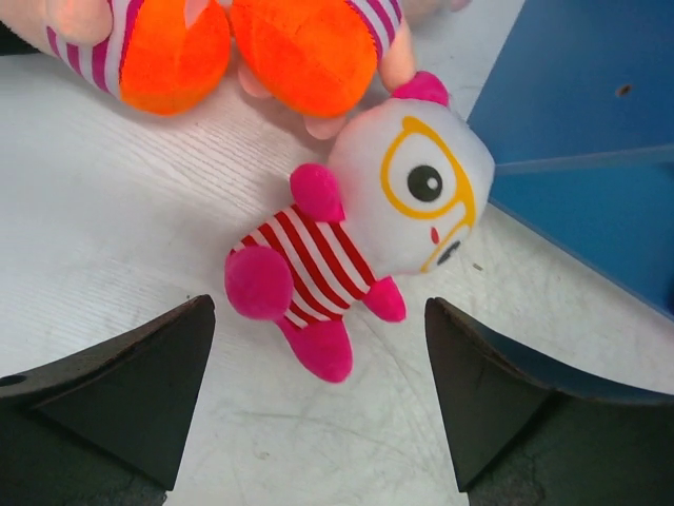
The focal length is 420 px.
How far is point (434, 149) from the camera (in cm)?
22.9
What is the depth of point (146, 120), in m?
0.26
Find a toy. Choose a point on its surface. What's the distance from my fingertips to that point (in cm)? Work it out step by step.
Where the fingertips would meet: pixel (320, 305), depth ≈ 14.9 cm
Toy: pixel (398, 194), depth ≈ 23.0 cm
Ahead = object depth - fingertip depth = 23.0 - 14.9 = 8.1 cm
Right of the fingertips ≈ 4.0 cm
Down from the fingertips ≈ -5.2 cm
Distance = √(ahead² + right² + down²) = √(8.1² + 4.0² + (-5.2)²) = 10.4 cm
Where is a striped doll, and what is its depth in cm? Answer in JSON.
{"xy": [312, 53], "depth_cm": 21.1}
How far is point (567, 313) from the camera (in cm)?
38.9
